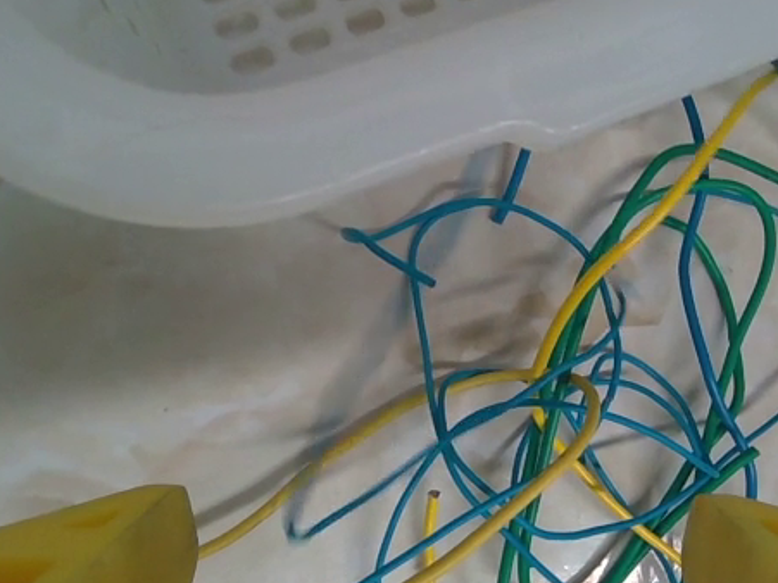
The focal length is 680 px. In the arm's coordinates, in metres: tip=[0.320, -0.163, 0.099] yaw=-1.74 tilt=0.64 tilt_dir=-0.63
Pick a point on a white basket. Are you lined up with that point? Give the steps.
White basket: pixel (154, 38)
Where the gripper would land if lowered straight down: (336, 443)
Error right in the image: about -0.047 m
Error up in the image: about 0.096 m
Image right, in the arm's axes = (cos(yaw), sin(yaw)) = (cos(-1.74), sin(-1.74)) = (-0.168, -0.986)
Image up, in the arm's axes = (-sin(yaw), cos(yaw)) = (0.986, -0.168)
Move = error right * image right + error up * image up = -0.047 * (-0.168, -0.986) + 0.096 * (0.986, -0.168) = (0.103, 0.030) m
New position = tip + move = (0.320, -0.163) + (0.103, 0.030) = (0.423, -0.133) m
Distance to move = sqrt(0.103^2 + 0.030^2) = 0.107 m
Lined up (within 0.02 m)? 0.107 >= 0.02, so no
